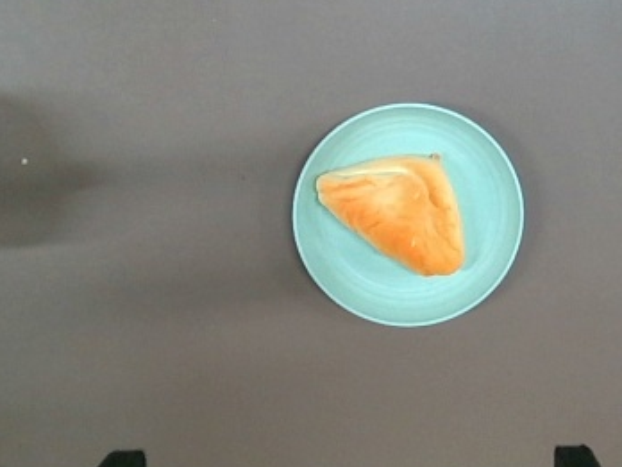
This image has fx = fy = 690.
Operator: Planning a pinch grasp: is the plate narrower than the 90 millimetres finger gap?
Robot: No.
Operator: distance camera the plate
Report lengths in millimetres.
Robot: 621 millimetres.
